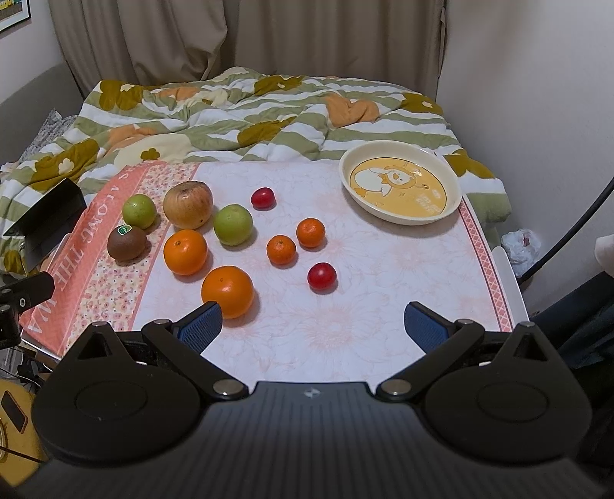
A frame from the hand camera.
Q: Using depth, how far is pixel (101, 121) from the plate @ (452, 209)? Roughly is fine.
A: Around 1311 mm.
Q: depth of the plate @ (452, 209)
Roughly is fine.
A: Around 376 mm.
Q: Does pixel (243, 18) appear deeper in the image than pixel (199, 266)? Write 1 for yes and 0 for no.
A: 1
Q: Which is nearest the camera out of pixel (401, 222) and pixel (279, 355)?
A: Pixel (279, 355).
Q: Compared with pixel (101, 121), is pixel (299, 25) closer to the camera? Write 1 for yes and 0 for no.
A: 0
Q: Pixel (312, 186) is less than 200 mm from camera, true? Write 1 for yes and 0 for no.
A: 0
